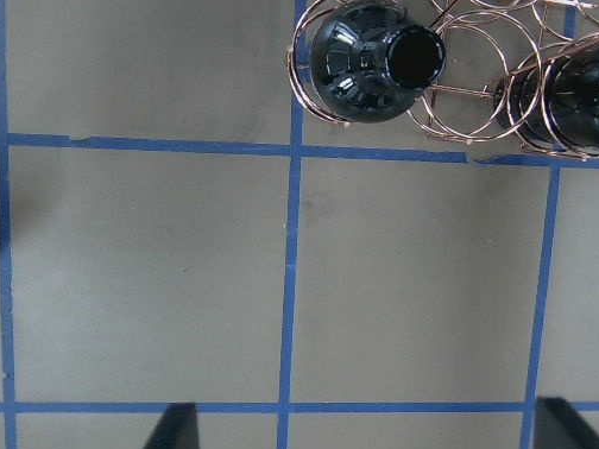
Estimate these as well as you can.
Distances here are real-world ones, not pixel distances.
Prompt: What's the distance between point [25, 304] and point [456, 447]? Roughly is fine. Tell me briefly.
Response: Just about 0.42 m.

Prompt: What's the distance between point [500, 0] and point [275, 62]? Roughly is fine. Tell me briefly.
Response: Just about 0.20 m.

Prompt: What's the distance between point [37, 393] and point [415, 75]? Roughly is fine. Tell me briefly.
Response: Just about 0.45 m.

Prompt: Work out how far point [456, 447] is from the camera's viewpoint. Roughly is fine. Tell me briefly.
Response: Looks like 0.54 m.

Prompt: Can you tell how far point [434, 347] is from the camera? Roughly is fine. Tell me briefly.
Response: 0.52 m, roughly.

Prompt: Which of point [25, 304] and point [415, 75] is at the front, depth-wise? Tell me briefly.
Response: I'd say point [415, 75].

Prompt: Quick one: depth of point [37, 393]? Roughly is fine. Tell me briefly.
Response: I'd say 0.51 m.

